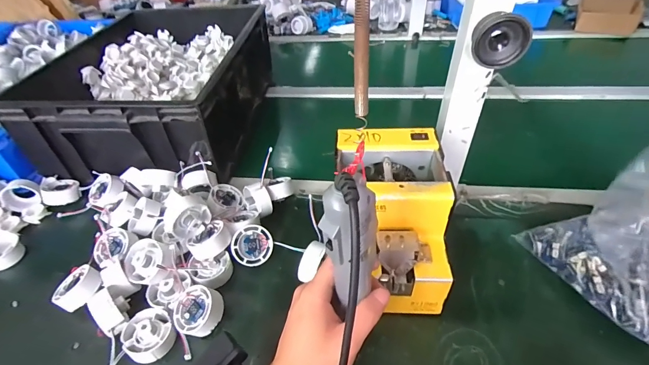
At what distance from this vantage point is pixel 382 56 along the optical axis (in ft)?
3.936

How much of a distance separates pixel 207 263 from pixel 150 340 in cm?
10.6

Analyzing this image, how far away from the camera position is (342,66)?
1204mm

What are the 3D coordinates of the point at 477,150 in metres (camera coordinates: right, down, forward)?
(0.306, -0.064, 0.713)

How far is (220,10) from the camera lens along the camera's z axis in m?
0.836

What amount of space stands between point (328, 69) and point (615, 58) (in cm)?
82.1

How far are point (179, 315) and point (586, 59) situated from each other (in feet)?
4.002

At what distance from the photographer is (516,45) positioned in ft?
1.196

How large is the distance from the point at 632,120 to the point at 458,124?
38.6 cm

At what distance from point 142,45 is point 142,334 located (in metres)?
0.642

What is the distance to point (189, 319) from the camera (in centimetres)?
40.6

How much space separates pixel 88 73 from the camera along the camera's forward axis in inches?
26.35

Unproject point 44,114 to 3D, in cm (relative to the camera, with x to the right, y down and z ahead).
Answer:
(-42.0, -10.2, 51.3)

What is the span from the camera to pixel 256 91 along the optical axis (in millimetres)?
788

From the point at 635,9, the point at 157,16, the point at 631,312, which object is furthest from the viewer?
the point at 635,9

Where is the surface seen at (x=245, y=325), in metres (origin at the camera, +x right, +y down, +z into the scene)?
(-0.094, 0.170, 0.415)

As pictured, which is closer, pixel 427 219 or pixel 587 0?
pixel 427 219

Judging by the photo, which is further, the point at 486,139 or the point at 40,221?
the point at 486,139

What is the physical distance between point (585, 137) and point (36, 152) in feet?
3.188

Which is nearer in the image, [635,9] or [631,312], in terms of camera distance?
[631,312]

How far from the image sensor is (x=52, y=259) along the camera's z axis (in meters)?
0.554

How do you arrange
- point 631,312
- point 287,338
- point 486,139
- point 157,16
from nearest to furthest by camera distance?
point 287,338 → point 631,312 → point 486,139 → point 157,16

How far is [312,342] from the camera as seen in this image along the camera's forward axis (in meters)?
0.291
